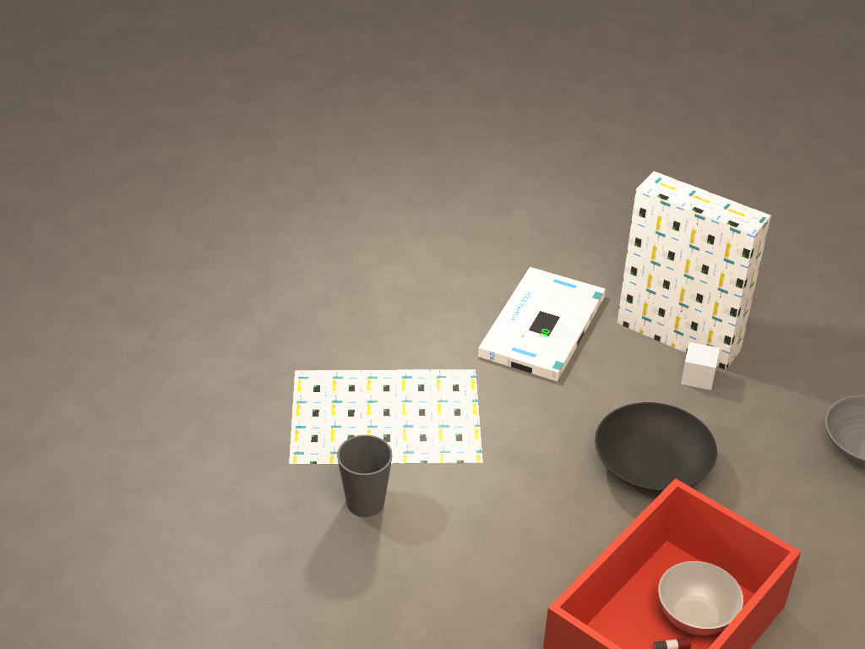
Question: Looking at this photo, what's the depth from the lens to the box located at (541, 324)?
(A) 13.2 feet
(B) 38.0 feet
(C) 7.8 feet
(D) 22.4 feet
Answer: (C)

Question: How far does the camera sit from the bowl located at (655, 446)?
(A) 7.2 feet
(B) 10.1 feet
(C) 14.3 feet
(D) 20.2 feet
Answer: (A)

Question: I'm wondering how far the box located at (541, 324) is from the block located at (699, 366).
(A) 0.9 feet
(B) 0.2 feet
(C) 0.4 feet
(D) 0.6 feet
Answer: (A)

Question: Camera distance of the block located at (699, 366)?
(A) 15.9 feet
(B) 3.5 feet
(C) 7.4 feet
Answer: (C)

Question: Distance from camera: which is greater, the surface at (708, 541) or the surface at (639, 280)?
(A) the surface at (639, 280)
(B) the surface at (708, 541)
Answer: (A)

